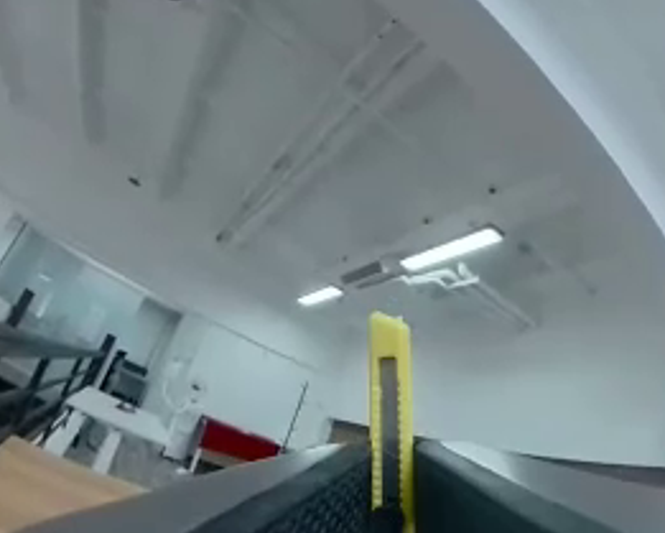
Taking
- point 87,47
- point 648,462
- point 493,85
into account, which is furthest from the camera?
point 87,47

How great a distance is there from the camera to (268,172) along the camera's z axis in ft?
12.319

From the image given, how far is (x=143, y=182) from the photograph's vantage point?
17.360 feet

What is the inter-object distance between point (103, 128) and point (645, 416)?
6445 millimetres

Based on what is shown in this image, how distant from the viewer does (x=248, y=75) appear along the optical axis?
295.2 cm

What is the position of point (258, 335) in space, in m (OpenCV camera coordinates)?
(-1.067, 0.986, 5.552)

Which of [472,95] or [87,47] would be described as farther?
[87,47]

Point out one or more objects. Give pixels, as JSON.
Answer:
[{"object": "yellow utility knife", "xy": [386, 457]}]

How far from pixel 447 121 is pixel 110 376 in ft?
19.471

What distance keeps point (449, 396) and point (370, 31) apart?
11.549 feet

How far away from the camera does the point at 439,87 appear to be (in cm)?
233.3

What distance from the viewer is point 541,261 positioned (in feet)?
10.777

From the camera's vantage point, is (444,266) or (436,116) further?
(444,266)

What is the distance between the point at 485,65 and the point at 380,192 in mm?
2627

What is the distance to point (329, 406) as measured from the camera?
18.322 ft

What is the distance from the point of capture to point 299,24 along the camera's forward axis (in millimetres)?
2376

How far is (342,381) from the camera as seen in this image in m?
5.646

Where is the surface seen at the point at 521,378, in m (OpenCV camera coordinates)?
(1.759, 1.084, 3.324)
